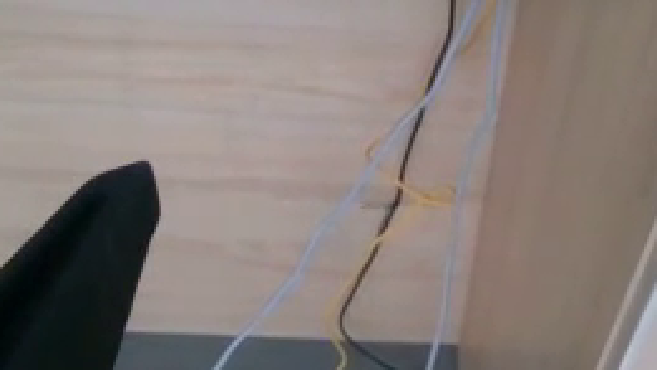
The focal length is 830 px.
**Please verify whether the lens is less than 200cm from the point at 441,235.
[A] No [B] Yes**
B

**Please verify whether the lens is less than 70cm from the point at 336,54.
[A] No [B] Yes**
A

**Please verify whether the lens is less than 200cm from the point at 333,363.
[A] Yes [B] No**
A

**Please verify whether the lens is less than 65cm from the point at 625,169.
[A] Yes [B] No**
A

